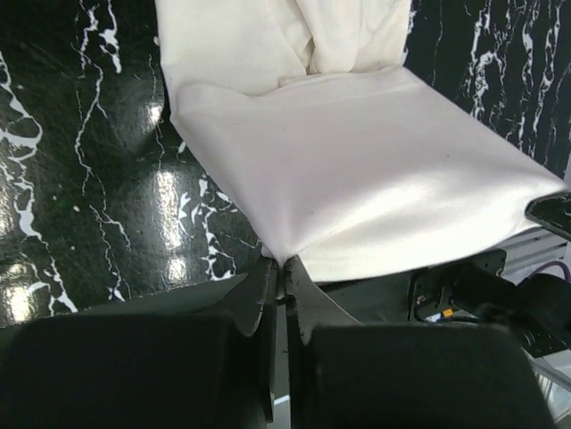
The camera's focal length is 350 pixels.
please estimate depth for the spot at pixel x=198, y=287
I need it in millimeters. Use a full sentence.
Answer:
The depth of the spot at pixel x=198, y=287 is 311 mm.
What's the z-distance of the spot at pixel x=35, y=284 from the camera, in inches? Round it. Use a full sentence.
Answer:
The range from the camera to the spot at pixel x=35, y=284 is 10 in.
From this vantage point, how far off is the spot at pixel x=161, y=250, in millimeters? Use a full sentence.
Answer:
In camera coordinates, the spot at pixel x=161, y=250 has a depth of 285 mm.
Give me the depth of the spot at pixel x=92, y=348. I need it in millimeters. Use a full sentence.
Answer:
The spot at pixel x=92, y=348 has a depth from the camera of 32 mm.
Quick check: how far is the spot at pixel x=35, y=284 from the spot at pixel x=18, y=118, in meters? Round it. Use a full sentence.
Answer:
The estimated distance from the spot at pixel x=18, y=118 to the spot at pixel x=35, y=284 is 0.12 m.
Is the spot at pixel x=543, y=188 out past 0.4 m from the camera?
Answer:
No
